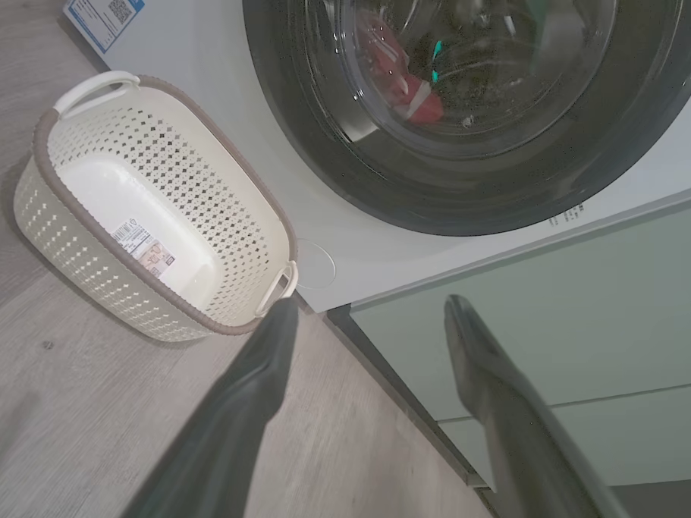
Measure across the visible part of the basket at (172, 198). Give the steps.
True size ≈ 27.3 cm
Opposite edges: (79, 287), (231, 143)
Size in the image = √((231 − 79)² + (287 − 143)²) = 209 px
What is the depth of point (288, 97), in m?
0.482
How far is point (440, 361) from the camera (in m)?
0.831
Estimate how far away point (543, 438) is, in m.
0.063
